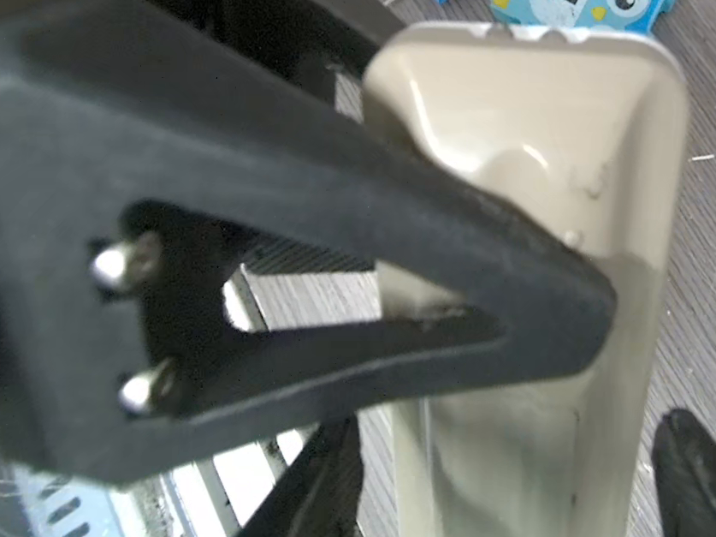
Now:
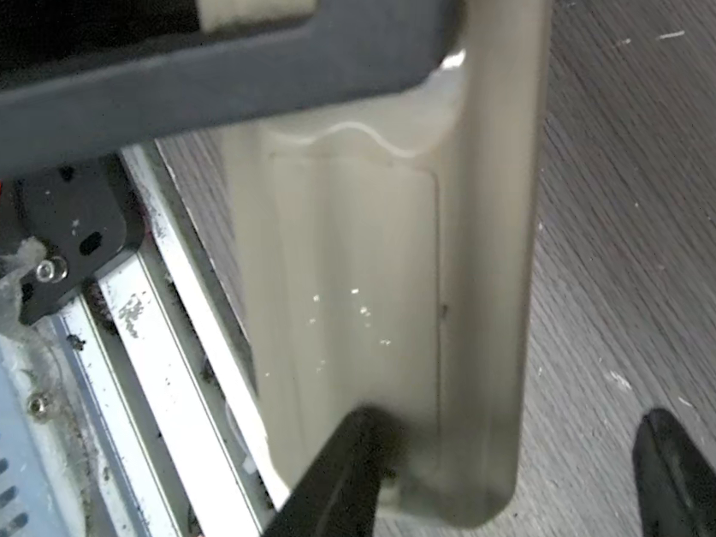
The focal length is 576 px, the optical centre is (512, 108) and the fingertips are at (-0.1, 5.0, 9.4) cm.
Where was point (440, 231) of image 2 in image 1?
[577, 447]
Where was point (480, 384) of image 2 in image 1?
out of view
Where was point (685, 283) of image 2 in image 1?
[711, 386]
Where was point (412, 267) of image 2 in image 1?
[554, 473]
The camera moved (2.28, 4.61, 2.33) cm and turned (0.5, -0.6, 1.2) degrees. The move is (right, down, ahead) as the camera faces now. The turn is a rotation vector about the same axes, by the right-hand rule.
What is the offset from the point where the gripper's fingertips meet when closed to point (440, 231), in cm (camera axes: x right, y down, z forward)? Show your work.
In image 1: (577, 447)
Lens distortion: small, but non-square pixels can throw off triangulation
Depth by eye ≈ 7.7 cm
Right of the camera ≈ -1.0 cm
Down from the camera ≈ 1.5 cm
From the fingertips = (right, down, depth) - fingertips = (-1.0, 1.5, 7.7) - (-0.1, 5.0, 9.4) = (-0.9, -3.5, -1.7) cm
Between the fingers? no
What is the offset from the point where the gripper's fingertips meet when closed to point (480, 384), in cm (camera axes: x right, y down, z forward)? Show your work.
In image 1: out of view, so can't triangulate
Depth by eye ≈ 8.8 cm
Right of the camera ≈ -0.5 cm
Down from the camera ≈ 3.9 cm
From the fingertips = (right, down, depth) - fingertips = (-0.5, 3.9, 8.8) - (-0.1, 5.0, 9.4) = (-0.4, -1.1, -0.6) cm
Between the fingers? maybe
